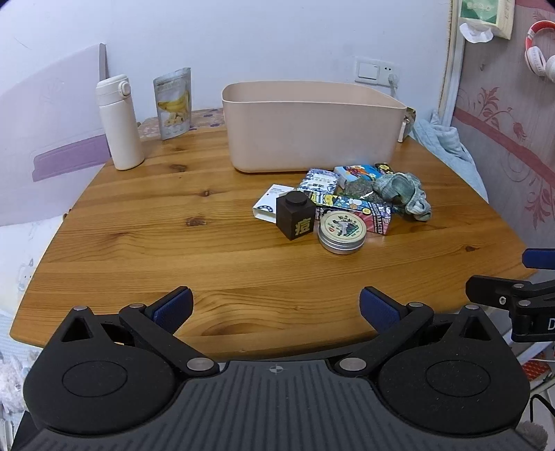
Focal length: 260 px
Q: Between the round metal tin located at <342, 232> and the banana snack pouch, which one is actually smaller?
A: the round metal tin
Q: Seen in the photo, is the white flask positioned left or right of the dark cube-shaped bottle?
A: left
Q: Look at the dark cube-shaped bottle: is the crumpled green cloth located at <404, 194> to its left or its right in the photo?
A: right
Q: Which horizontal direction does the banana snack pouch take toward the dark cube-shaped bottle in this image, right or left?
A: right
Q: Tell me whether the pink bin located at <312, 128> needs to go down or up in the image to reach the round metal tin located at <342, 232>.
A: down
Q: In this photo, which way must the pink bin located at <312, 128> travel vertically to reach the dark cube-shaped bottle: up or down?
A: down
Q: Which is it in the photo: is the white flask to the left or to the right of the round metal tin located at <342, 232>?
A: left
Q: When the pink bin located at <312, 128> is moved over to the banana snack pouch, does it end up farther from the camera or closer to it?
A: farther
